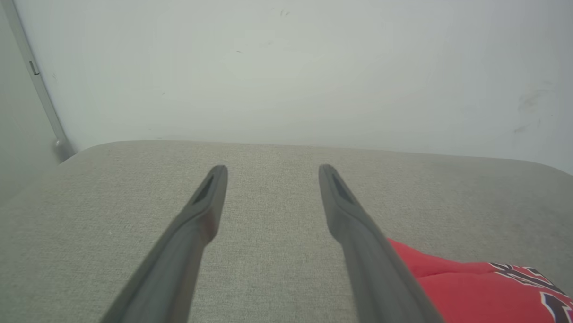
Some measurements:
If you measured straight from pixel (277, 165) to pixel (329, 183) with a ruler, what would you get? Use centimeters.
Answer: 32.7 centimeters
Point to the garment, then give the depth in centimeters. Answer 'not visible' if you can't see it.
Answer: (481, 296), 20.3 centimeters
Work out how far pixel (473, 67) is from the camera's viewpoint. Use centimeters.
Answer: 59.7 centimeters
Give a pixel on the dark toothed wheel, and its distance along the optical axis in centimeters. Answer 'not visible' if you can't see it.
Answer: not visible
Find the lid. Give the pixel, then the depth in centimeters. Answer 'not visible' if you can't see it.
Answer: not visible
